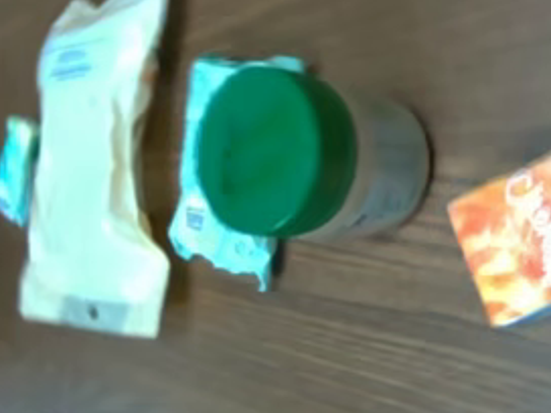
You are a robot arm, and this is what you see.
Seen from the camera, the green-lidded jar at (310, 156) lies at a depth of 0.24 metres.
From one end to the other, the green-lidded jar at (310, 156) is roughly 0.10 metres.
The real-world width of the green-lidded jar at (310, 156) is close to 0.06 metres.
